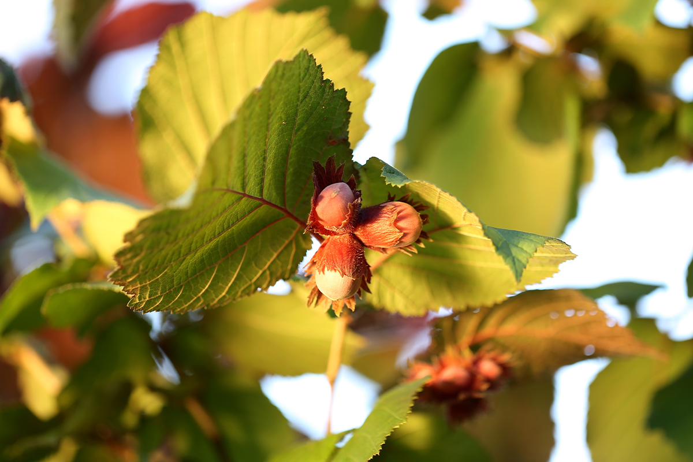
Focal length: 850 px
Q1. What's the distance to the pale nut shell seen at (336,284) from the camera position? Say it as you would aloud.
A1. Twenty-seven centimetres.

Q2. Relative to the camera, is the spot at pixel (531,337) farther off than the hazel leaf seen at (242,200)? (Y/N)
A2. Y.

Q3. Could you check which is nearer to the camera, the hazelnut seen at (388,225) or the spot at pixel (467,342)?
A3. The hazelnut seen at (388,225).

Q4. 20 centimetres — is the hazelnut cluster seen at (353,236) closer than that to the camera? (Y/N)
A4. N.

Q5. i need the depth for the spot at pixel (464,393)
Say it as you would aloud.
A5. Thirty-five centimetres.

